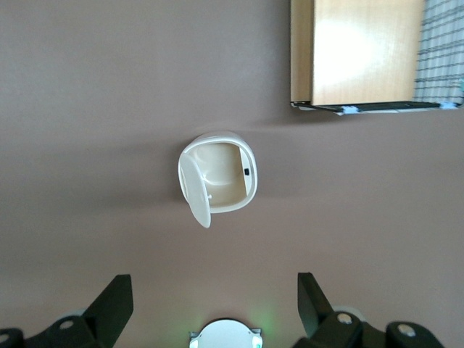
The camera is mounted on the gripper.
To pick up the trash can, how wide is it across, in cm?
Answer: about 14.0 centimetres
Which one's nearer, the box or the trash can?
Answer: the box
